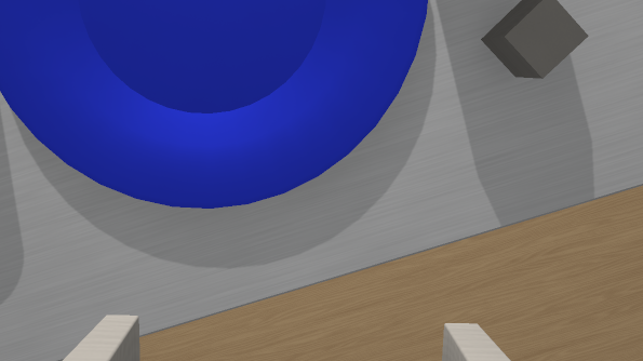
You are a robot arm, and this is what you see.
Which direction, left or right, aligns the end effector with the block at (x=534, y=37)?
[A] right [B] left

A

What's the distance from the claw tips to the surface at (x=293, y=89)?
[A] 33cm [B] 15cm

B

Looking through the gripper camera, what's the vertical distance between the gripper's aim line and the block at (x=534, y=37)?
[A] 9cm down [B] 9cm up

B

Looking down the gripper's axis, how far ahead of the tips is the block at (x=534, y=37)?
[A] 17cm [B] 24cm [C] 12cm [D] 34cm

C

